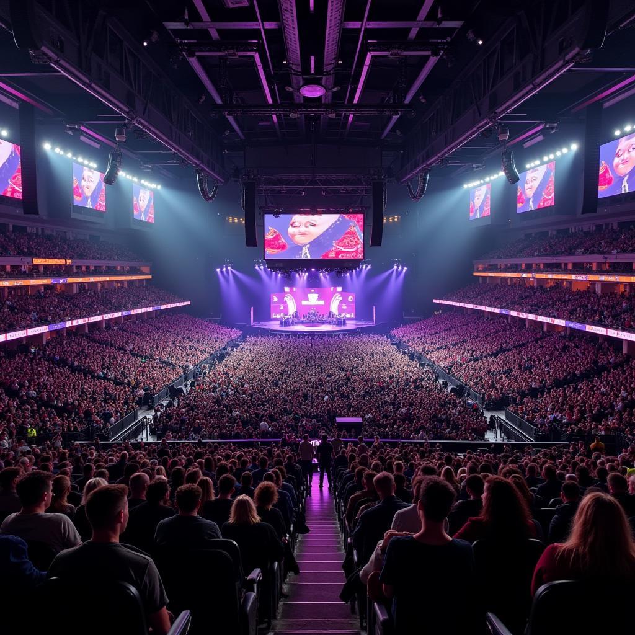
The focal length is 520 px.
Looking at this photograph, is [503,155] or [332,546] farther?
[503,155]

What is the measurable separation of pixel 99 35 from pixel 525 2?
31.7 ft

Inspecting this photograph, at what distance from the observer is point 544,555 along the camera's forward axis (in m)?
2.89

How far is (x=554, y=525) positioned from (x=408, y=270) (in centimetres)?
4862

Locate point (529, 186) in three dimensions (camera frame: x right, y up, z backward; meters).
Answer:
(14.19, 8.72, -35.06)

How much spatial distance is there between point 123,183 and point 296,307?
20.9m

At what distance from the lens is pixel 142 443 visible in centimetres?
1468

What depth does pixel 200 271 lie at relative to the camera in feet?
165

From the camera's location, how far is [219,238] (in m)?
50.9

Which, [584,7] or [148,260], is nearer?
[584,7]

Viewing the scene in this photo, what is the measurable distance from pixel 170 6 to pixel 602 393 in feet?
65.1

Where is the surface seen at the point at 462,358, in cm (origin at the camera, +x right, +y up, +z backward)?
(882, -250, -3184)

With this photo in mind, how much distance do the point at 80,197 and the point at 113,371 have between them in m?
12.6

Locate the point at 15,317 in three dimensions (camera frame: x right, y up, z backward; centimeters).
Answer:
(-1408, 1, -2445)

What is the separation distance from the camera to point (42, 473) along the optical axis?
385 cm

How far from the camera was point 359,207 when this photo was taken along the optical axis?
99.8 feet

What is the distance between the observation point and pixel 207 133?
24219 mm

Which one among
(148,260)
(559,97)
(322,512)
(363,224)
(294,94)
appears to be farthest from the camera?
(148,260)

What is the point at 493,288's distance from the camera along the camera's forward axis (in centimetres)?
4394

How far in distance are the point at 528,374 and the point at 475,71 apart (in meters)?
15.0

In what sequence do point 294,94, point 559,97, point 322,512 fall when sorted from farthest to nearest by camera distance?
point 559,97 → point 294,94 → point 322,512

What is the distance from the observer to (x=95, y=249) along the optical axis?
38.9 meters

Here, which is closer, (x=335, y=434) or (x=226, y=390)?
(x=335, y=434)
